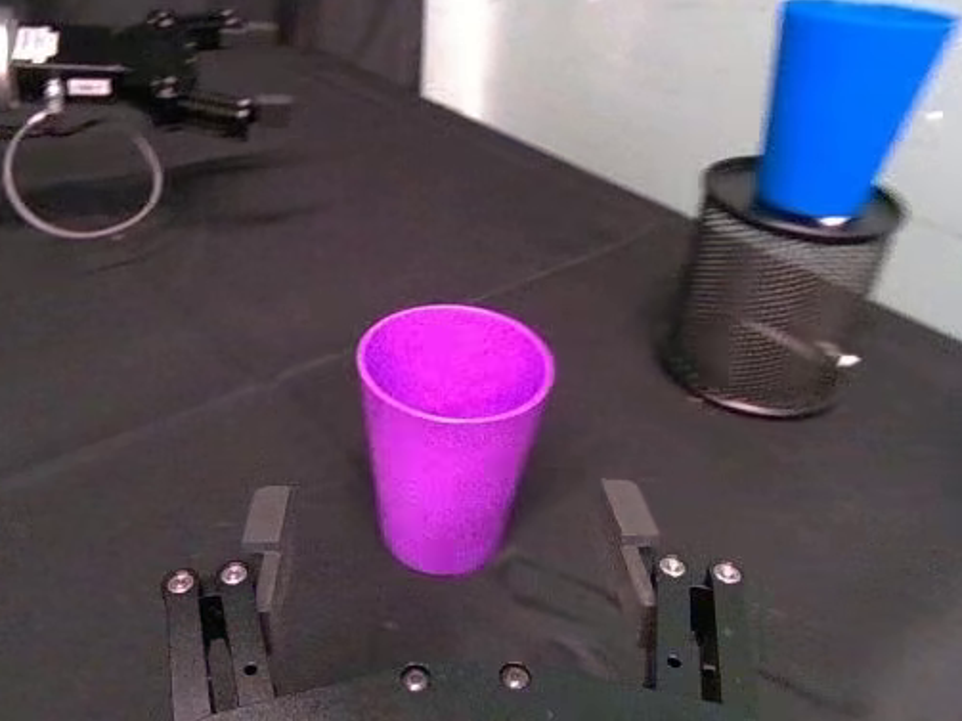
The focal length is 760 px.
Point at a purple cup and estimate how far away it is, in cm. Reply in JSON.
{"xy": [458, 379], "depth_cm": 29.5}
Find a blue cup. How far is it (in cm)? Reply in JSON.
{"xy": [853, 62], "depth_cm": 28.5}
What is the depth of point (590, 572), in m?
0.276
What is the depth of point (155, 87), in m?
0.418
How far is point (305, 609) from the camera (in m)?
0.258
